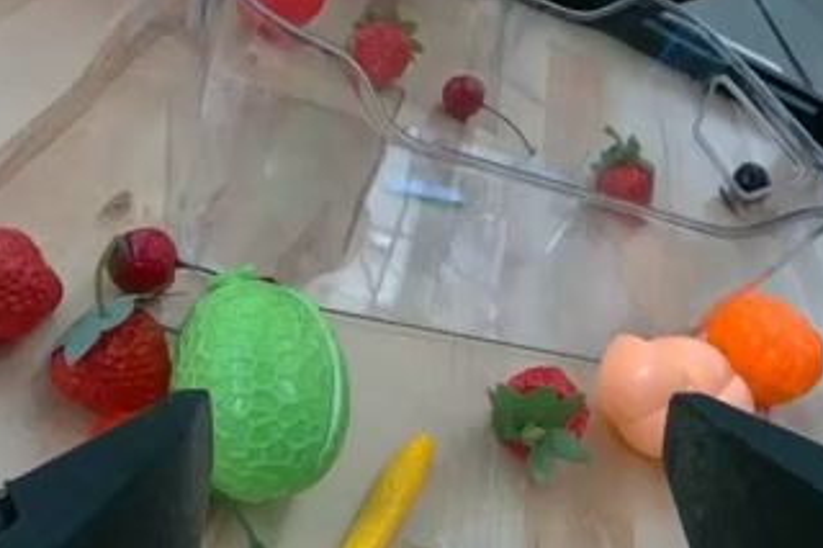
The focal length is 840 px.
**Gripper needs to go left or right to reach the lime green fruit located at [261, 353]?
A. left
B. right**
A

**which direction should the robot hand go, and how much, to face the yellow banana located at [402, 477] straight on
A. 0.0 inches to the left; 2.7 inches up
B. 0.0 inches to the left; 2.7 inches down**
B

**Give the along-axis distance from the fingertip plane to the lime green fruit located at [261, 353].
A. 3.7 inches
B. 0.9 inches
C. 1.8 inches
D. 7.5 inches**
A

**How far ahead, along the approach direction, is the yellow banana located at [402, 477] from the gripper fingers?
A. 0.4 inches
B. 3.7 inches
C. 0.8 inches
D. 1.7 inches**
B

